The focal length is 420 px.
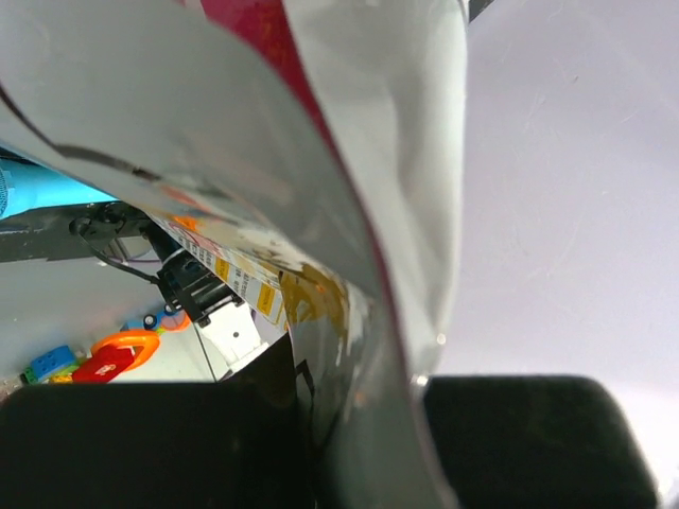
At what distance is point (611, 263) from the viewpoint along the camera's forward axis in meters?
0.561

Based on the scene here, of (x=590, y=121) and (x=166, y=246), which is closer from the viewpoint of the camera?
(x=166, y=246)

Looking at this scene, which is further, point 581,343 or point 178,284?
point 581,343

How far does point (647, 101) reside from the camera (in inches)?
20.88

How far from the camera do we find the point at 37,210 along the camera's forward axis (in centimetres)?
38.9

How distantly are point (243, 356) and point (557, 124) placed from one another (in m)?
0.521

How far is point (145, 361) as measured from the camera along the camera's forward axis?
0.850m

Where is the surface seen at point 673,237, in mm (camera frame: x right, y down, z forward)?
(445, -27, 535)

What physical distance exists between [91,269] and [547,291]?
2.081 feet

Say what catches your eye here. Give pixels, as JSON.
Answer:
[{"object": "silvery pouch wall", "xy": [350, 159]}]

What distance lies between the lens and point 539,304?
0.599 m

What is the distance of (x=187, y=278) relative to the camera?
0.467m

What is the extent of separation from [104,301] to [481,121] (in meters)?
0.651

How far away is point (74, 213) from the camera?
1.398ft

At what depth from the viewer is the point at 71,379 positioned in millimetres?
715

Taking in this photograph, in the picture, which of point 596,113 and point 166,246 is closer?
point 166,246

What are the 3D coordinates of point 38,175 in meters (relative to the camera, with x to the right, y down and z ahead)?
(-0.238, -0.067, 0.333)

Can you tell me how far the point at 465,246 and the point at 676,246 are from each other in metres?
0.265
